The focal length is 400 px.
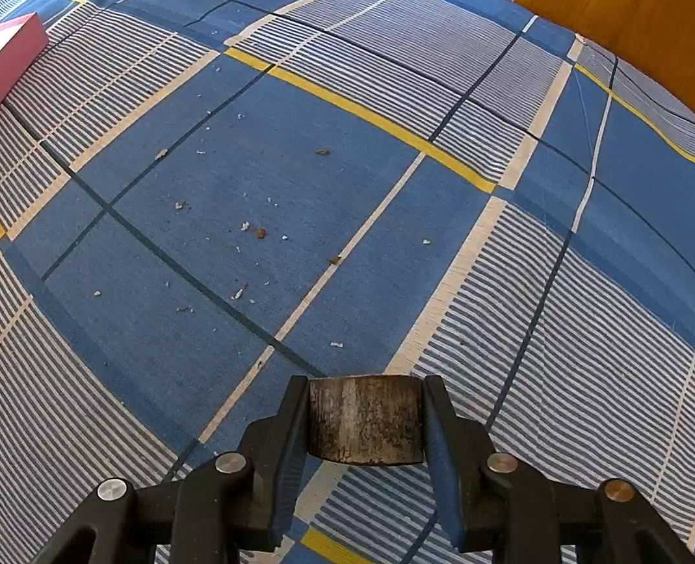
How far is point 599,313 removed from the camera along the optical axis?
0.15m

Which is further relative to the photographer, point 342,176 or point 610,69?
point 610,69

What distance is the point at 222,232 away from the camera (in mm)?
150

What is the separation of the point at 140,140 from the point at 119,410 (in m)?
0.12

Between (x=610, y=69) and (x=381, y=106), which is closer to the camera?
(x=381, y=106)

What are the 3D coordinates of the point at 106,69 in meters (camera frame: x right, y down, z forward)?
(-0.149, -0.129, 0.187)

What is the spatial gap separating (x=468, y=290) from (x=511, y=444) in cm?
6.0

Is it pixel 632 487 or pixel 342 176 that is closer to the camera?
pixel 632 487

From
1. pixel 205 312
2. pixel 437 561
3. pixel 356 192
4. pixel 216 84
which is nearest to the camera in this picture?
pixel 437 561

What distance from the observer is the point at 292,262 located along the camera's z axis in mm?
148

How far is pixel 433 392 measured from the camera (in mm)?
105

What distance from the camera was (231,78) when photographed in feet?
0.61

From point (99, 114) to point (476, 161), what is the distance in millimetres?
196

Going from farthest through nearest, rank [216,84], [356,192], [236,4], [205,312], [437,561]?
1. [236,4]
2. [216,84]
3. [356,192]
4. [205,312]
5. [437,561]

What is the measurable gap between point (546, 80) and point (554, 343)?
17.4cm

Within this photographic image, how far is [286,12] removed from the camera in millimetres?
215

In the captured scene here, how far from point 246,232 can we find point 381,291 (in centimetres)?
5.7

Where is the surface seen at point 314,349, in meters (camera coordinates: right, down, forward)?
(-0.011, 0.023, 0.135)

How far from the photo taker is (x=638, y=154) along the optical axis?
0.636 ft

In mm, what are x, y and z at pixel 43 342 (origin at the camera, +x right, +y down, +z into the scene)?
(-120, 24, 123)

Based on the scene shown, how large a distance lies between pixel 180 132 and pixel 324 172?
0.243 ft

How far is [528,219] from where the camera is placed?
164 mm

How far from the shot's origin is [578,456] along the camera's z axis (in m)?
0.12
